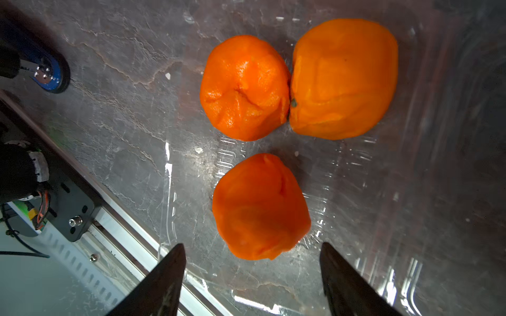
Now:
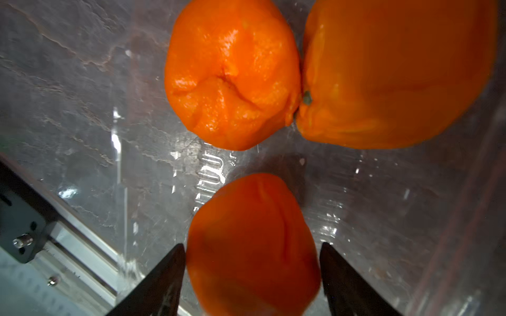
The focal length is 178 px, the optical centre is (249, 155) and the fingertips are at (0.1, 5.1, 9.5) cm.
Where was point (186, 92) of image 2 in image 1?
[215, 100]
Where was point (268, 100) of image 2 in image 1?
[267, 104]
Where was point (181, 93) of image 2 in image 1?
[211, 101]
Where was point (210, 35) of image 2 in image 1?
[231, 65]
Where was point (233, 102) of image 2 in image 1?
[245, 105]
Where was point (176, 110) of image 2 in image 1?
[207, 112]
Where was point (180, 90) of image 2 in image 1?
[210, 99]
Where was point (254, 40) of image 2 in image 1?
[258, 67]
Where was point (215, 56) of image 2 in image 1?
[233, 77]
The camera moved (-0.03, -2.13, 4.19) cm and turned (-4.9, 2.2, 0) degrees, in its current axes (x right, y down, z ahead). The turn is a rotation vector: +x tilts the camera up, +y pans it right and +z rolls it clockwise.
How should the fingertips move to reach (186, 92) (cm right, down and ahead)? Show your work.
Same point in image 1: (215, 100)
Lens distortion: small
Corrected for the turn = (215, 100) rotated by (4.9, -2.2, 0) degrees = (207, 82)
Shift in x = 207 - 186 = 21 px
Pixels from centre = 207 - 249 = -42 px
Depth = (focal length * move right - pixels from centre * move ahead) / shift = (178 * (-0.03) - (-42) * 4.19) / 21 = (-5.34 - (-175.98)) / 21 = 170.64 / 21 = 8.1 cm
Right of the camera ≈ -2.9 cm
Down from the camera ≈ -2.7 cm
From the fingertips = (right, down, depth) - fingertips = (-2.9, -2.7, 8.1) - (0.1, 5.1, 9.5) = (-3.0, -7.8, -1.4) cm
Between the fingers? no
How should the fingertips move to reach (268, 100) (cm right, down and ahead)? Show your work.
Same point in image 1: (267, 104)
Lens distortion: small, but non-square pixels can throw off triangulation
Depth ≈ 8.4 cm
Right of the camera ≈ 0.9 cm
Down from the camera ≈ -2.4 cm
From the fingertips = (right, down, depth) - fingertips = (0.9, -2.4, 8.4) - (0.1, 5.1, 9.5) = (0.8, -7.5, -1.1) cm
Between the fingers? no
